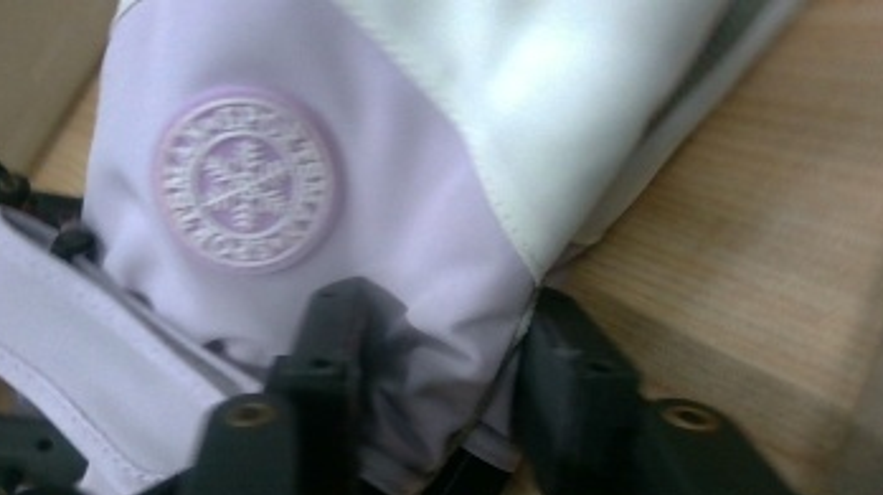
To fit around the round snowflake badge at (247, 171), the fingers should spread 3.1 cm.
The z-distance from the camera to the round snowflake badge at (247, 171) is 9.5 cm.
